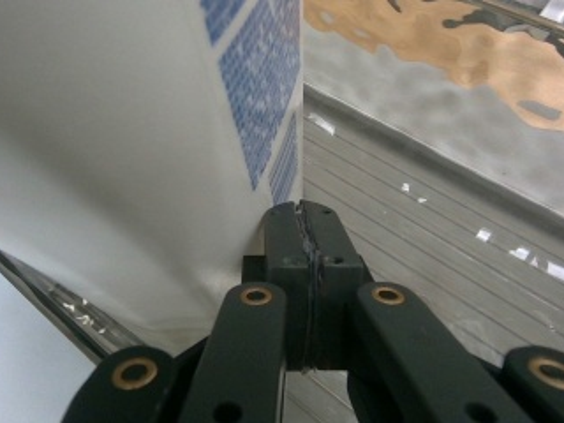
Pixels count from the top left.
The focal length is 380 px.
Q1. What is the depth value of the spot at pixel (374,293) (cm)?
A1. Maybe 7.3 cm.

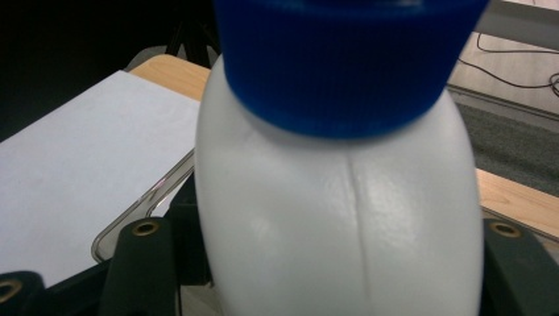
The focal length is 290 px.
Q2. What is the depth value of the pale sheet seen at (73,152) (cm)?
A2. Maybe 31.6 cm.

